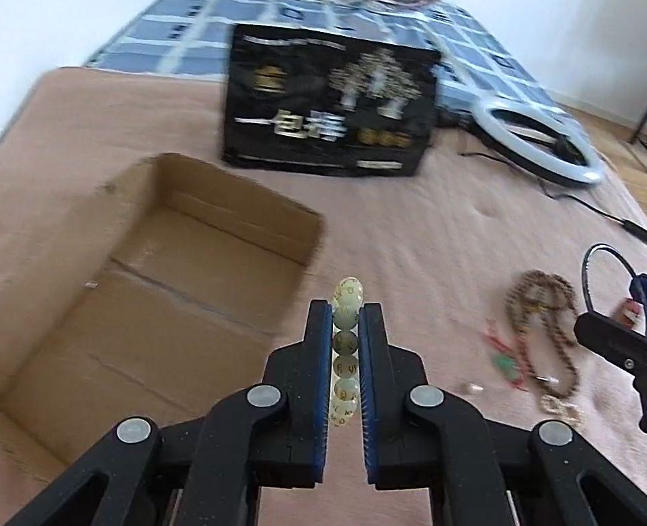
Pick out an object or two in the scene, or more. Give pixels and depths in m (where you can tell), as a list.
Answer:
- cardboard box (175, 269): 0.328 m
- pale bead bracelet (346, 357)

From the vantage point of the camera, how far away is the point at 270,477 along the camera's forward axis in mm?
68

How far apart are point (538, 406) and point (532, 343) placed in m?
0.066

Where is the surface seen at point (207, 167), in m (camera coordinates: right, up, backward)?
(-0.097, 0.078, -0.332)

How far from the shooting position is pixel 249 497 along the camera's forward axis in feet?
0.185

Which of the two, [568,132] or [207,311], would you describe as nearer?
[207,311]

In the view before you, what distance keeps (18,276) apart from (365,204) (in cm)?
33.6

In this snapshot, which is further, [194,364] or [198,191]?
[198,191]

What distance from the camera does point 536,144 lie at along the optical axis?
24.20 inches

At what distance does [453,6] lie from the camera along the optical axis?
1.326 m

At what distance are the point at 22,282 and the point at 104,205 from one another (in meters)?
0.095

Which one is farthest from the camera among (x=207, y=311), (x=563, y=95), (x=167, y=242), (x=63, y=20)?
(x=563, y=95)

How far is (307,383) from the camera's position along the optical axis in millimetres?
82

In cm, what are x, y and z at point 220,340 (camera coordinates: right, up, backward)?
(-7.6, -5.8, -29.8)

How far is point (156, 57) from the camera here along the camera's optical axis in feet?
1.979

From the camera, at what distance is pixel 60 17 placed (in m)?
0.450

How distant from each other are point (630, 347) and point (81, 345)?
13.21 inches

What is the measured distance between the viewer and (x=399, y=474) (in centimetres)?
6.6
